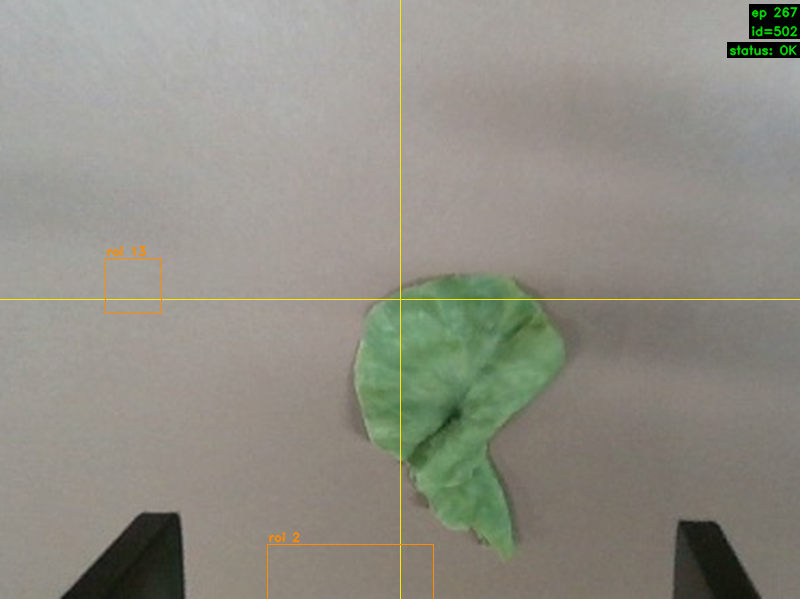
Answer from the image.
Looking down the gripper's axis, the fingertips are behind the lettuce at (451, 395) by 24.8 centimeters.
